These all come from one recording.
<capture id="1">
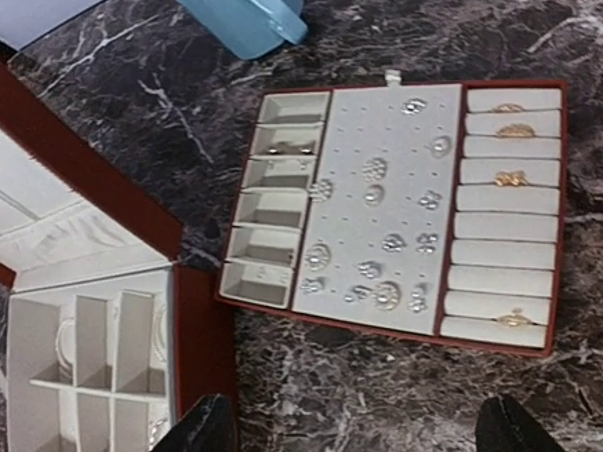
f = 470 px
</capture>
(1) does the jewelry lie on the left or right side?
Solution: right
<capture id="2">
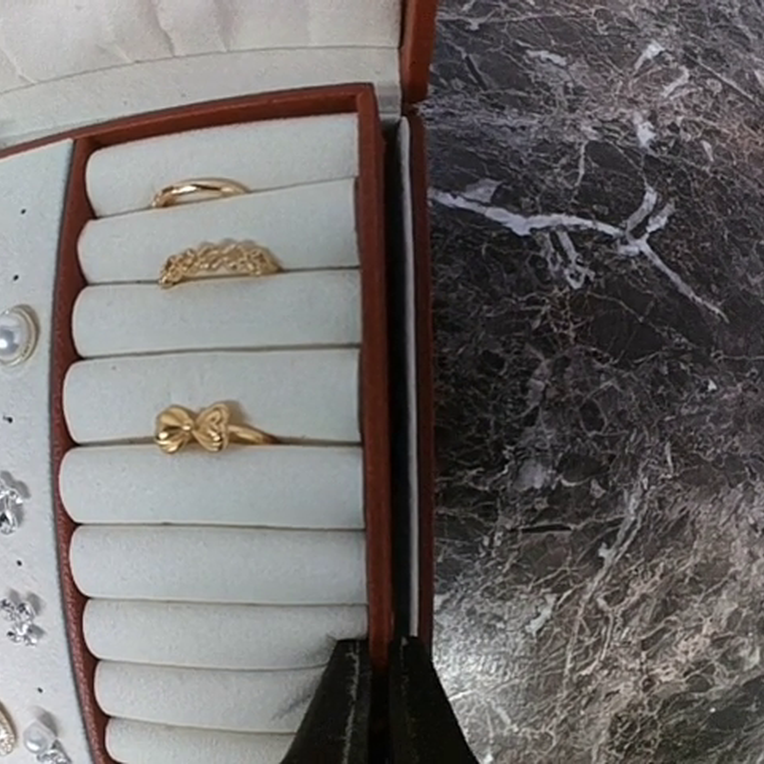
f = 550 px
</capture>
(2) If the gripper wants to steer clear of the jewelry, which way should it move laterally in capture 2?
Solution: right
